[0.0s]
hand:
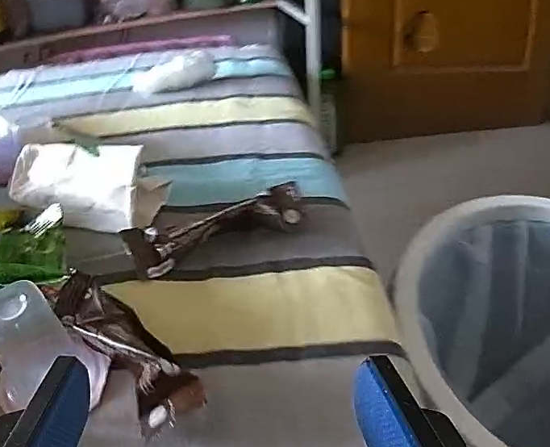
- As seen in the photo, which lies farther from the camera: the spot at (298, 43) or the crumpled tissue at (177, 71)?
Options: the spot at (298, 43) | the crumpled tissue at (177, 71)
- the spot at (298, 43)
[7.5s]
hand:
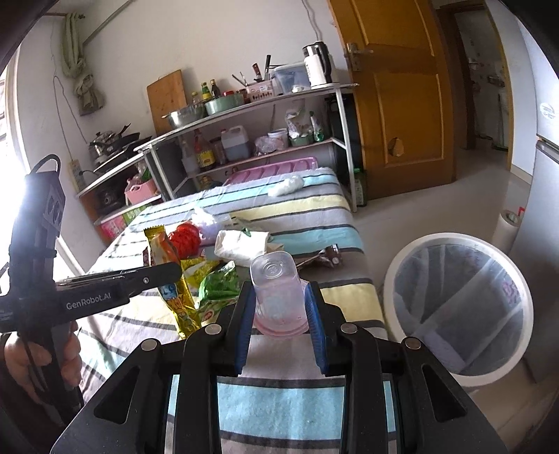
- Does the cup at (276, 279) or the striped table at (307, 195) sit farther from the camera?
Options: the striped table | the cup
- the striped table
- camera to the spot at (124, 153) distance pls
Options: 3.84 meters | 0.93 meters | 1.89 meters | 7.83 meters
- 0.93 meters
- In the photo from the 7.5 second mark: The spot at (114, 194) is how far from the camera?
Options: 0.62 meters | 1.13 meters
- 1.13 meters
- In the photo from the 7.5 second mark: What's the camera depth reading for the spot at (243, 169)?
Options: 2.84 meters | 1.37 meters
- 1.37 meters
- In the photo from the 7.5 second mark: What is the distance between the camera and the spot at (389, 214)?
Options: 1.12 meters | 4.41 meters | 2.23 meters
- 1.12 meters
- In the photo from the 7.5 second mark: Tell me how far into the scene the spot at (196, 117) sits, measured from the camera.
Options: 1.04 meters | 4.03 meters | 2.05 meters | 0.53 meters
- 1.04 meters
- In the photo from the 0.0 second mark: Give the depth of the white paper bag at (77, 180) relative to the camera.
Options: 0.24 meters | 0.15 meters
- 0.24 meters
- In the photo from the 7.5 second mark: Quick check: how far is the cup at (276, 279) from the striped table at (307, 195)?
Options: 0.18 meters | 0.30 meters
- 0.30 meters
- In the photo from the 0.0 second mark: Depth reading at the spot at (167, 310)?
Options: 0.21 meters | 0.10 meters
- 0.21 meters
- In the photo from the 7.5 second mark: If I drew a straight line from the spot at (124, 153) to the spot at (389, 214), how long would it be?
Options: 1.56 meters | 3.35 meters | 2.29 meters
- 1.56 meters
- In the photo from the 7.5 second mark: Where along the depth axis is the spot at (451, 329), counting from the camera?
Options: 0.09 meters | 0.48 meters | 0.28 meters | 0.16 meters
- 0.28 meters
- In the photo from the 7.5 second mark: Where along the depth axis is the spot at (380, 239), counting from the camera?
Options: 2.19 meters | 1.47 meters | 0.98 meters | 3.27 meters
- 0.98 meters
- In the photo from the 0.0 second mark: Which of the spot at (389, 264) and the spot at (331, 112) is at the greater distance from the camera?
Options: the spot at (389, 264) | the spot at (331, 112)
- the spot at (331, 112)
